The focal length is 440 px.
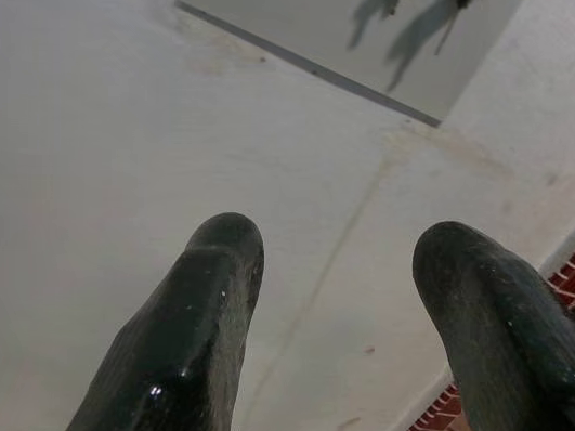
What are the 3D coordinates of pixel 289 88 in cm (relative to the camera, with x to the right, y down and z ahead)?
(0.2, -12.1, 41.7)

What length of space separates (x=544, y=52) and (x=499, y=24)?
61mm

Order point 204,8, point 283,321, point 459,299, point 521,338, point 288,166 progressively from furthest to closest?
point 283,321
point 288,166
point 204,8
point 459,299
point 521,338

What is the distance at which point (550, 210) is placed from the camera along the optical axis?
1.707 feet

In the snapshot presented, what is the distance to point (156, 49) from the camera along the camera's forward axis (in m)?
0.39

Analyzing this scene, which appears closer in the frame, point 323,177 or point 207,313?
point 207,313

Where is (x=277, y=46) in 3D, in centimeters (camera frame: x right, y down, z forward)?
(-0.9, -15.3, 39.3)

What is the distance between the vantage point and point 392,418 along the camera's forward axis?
0.76 metres

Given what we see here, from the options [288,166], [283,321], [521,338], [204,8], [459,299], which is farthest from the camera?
[283,321]

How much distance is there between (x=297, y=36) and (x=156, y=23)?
12.3 cm

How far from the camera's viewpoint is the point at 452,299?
8.5 centimetres

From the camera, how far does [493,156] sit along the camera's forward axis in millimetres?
473

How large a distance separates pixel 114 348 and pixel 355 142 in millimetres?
411

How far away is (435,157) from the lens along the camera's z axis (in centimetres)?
46.9

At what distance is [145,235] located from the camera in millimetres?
505

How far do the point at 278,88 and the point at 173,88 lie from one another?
0.10 m

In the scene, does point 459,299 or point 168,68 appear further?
point 168,68

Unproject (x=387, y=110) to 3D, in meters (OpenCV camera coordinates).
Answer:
(0.100, -0.105, 0.434)

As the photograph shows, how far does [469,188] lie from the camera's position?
0.49m

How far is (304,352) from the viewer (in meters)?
0.63

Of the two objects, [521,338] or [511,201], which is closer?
[521,338]

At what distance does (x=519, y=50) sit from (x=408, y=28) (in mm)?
116

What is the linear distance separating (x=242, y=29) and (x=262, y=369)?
46.7cm
